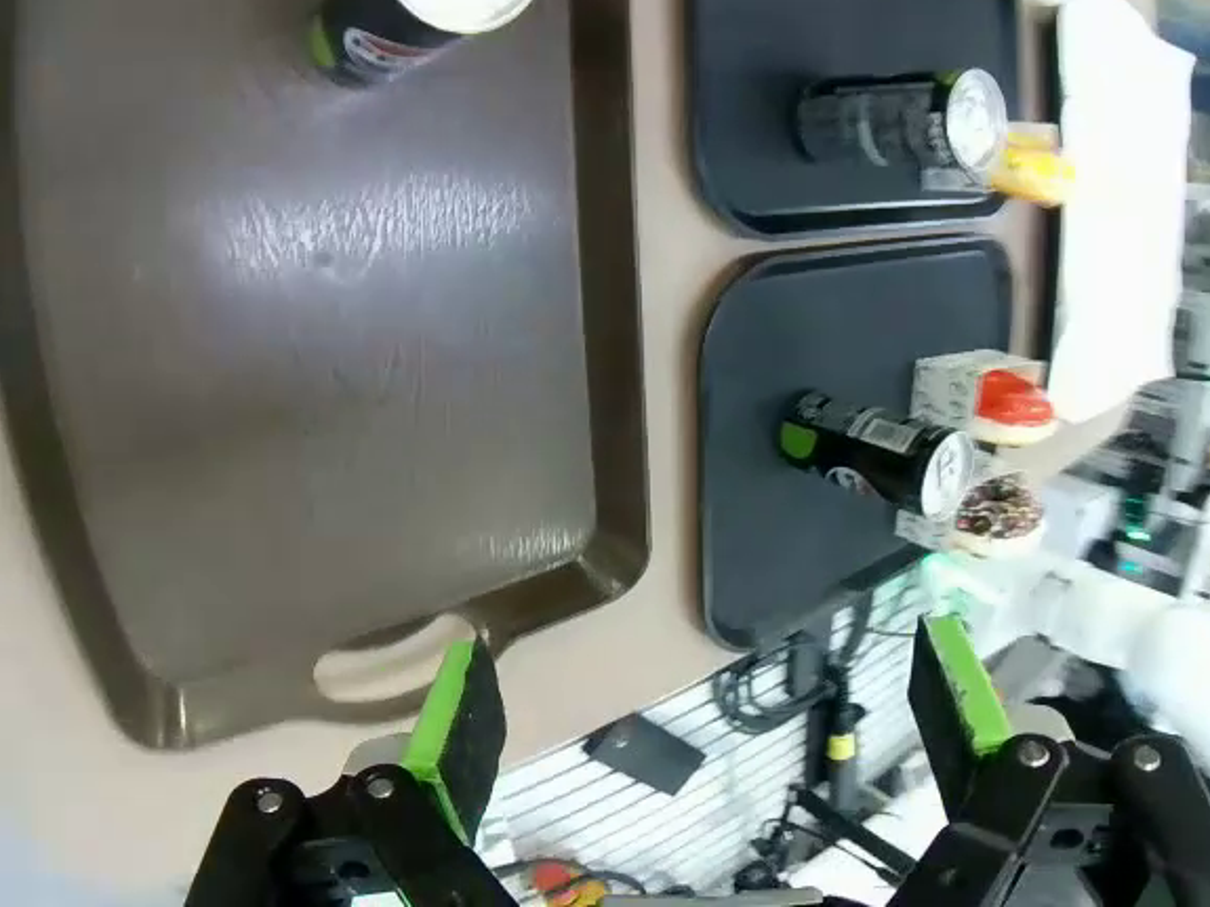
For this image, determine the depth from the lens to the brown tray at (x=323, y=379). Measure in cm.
29.7 cm
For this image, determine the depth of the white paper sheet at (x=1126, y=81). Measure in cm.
58.1 cm
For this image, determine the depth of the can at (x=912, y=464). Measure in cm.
40.4 cm
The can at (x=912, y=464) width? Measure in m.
0.051 m
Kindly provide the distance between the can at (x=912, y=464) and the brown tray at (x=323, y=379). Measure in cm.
30.0 cm
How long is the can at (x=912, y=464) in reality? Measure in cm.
12.3 cm
